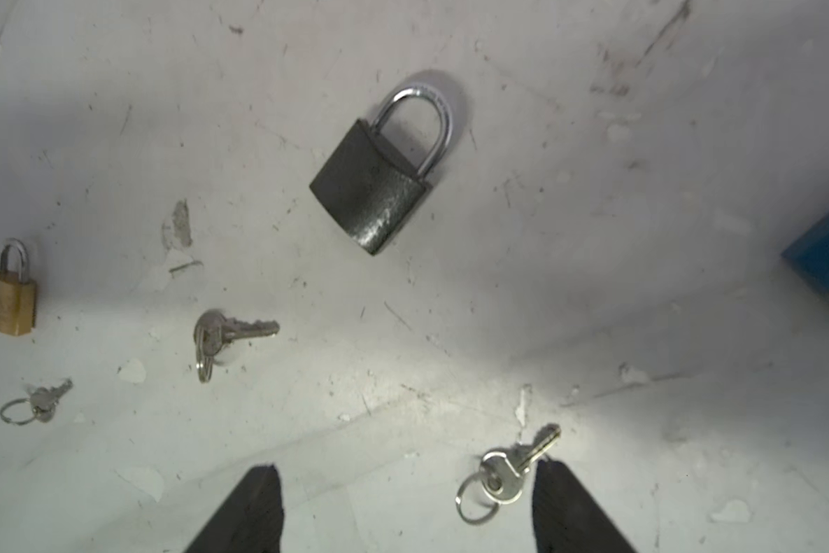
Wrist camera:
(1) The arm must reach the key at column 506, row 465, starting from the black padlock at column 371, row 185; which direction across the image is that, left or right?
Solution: right
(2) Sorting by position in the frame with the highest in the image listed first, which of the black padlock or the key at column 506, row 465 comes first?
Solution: the black padlock
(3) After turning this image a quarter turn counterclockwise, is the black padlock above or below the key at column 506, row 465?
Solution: below
